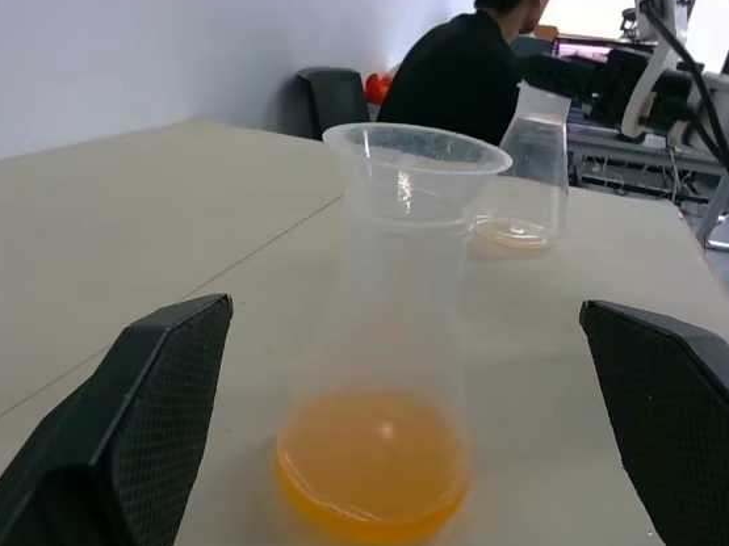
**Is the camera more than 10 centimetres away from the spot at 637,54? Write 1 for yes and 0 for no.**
1

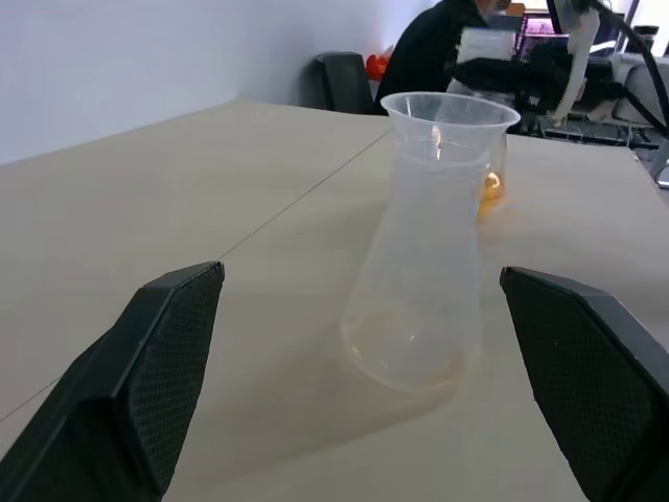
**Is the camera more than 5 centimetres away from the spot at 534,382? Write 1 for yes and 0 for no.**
1

